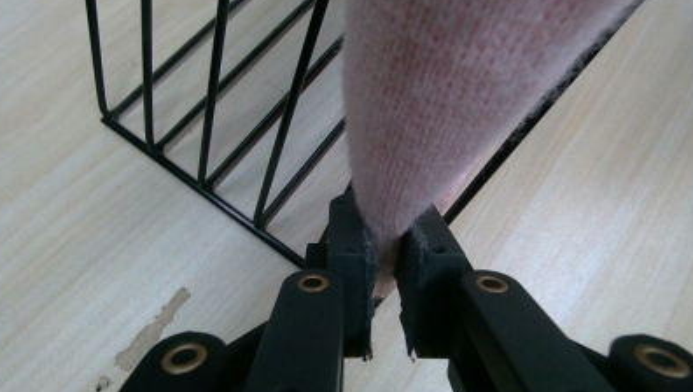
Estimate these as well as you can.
Where in the image do you see the fabric, and how far from the camera (in centimeters)? Not visible? Then just say "NOT_FOUND".
Answer:
(385,240), 9.2 centimeters
Tell me the distance from the viewpoint to the spot at (238,140). Report lengths in centimeters.
Answer:
19.3
If I'm looking through this camera, how far away is the spot at (48,329) (centimeters)?
Answer:
15.7
